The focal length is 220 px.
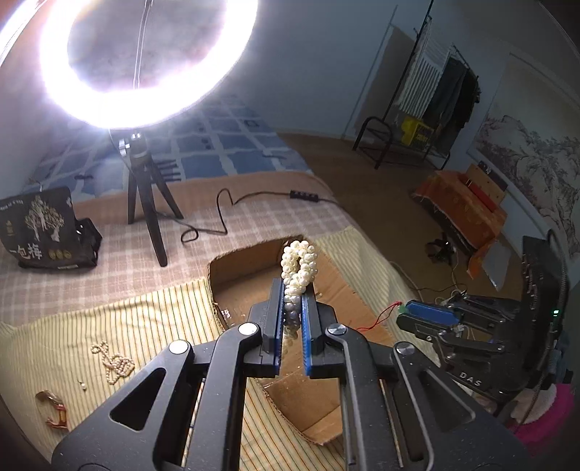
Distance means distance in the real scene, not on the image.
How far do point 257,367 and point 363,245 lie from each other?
1.393ft

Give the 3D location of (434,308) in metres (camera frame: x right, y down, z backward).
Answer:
(0.140, 0.077, -0.173)

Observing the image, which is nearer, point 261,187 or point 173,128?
point 261,187

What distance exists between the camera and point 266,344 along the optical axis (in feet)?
0.24

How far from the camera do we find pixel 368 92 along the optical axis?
1.76m

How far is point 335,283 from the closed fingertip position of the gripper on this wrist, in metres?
0.21

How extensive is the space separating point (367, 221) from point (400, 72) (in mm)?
1789

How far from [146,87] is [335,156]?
1.66 meters

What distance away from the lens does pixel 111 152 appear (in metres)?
0.49

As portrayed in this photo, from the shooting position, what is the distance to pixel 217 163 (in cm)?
58.5

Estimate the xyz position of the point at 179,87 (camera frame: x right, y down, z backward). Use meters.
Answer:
(-0.127, -0.162, -0.197)

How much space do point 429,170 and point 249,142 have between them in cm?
252.6

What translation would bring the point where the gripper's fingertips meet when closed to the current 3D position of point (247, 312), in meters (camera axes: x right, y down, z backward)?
(-0.059, 0.083, -0.162)

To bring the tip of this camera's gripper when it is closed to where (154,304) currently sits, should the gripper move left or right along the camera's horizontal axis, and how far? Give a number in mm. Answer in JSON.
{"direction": "left", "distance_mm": 189}

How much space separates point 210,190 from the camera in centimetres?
47.1

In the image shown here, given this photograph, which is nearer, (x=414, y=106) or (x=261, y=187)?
(x=261, y=187)

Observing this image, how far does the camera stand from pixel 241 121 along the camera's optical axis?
88.2 cm

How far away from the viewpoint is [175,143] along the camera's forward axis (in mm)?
621

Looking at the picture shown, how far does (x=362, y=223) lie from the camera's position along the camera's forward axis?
1.14 metres

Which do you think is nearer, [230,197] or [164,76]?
[164,76]

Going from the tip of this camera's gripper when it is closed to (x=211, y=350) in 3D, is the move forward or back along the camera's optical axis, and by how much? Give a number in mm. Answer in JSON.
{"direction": "back", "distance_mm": 60}

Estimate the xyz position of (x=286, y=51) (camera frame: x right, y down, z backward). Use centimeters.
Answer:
(-2.7, -126.2, -122.8)

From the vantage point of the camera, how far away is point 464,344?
118 millimetres

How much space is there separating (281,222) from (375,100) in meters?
2.07

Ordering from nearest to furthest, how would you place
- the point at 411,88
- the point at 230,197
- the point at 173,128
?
1. the point at 230,197
2. the point at 173,128
3. the point at 411,88

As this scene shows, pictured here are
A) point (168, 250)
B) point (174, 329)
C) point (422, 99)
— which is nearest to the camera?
point (174, 329)

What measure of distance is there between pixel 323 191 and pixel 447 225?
4.218 feet
